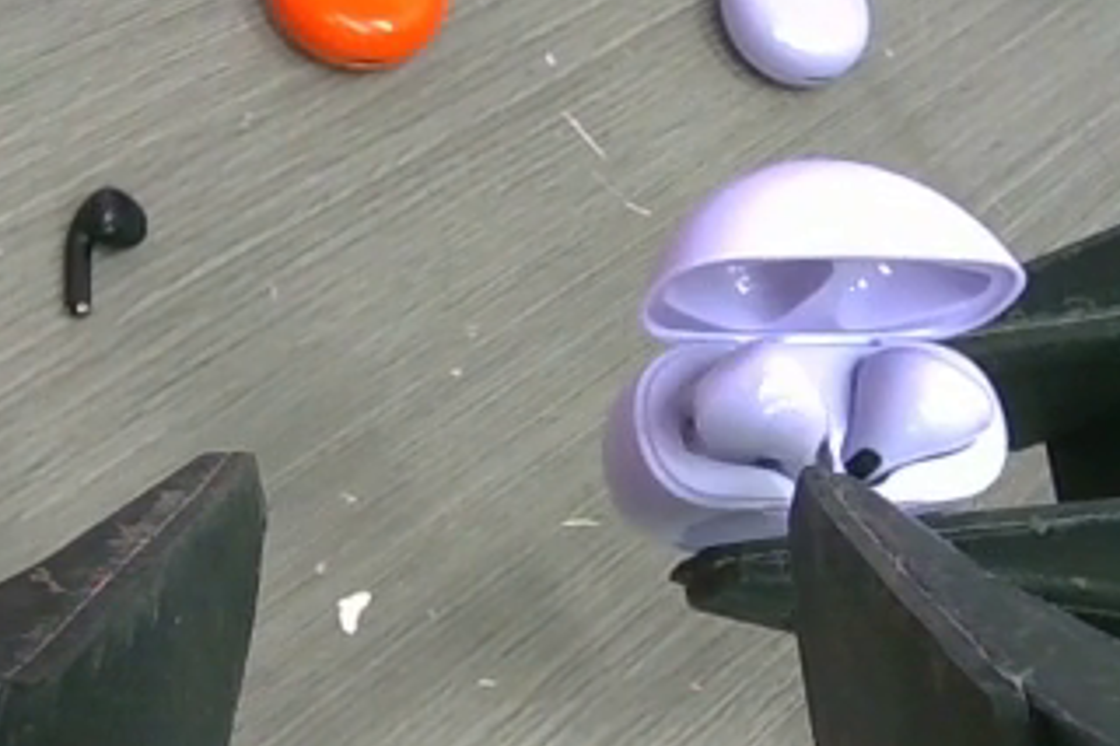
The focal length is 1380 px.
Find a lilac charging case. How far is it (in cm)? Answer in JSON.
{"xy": [838, 260], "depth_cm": 15.0}
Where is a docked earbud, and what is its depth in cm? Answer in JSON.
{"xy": [915, 401], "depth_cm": 15.6}
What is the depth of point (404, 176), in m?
0.370
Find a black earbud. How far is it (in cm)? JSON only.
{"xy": [106, 222], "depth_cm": 32.5}
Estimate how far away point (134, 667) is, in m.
0.106
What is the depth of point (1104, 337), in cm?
17.4
